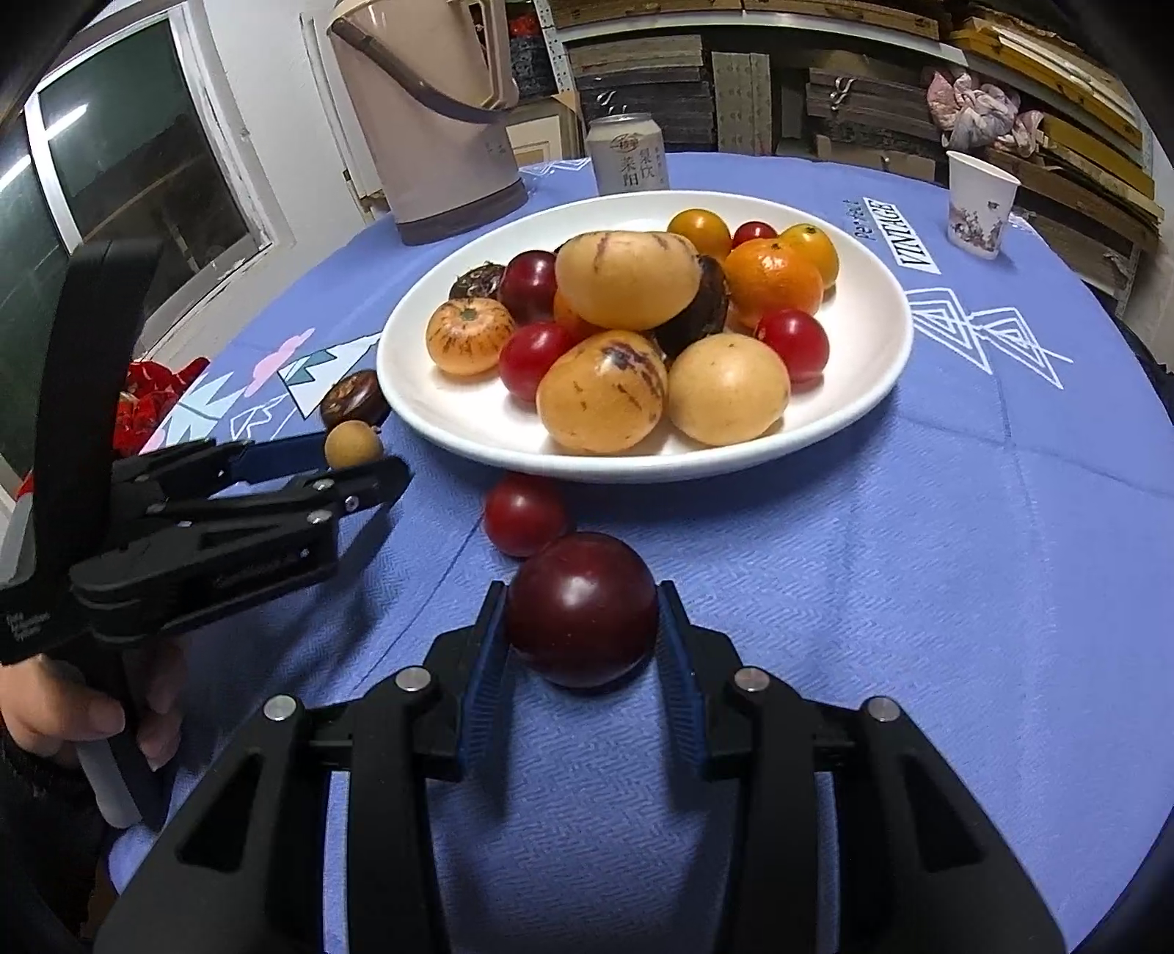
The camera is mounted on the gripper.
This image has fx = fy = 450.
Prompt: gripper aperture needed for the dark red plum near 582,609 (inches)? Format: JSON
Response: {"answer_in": 1.5}

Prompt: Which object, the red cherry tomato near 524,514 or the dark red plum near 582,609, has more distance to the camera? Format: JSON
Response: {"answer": "red cherry tomato"}

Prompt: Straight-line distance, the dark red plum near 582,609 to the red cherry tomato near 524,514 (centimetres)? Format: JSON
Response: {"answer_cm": 4.4}

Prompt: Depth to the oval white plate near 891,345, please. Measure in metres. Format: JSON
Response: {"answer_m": 0.138}

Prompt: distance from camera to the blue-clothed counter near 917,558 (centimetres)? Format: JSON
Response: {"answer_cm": 11.7}

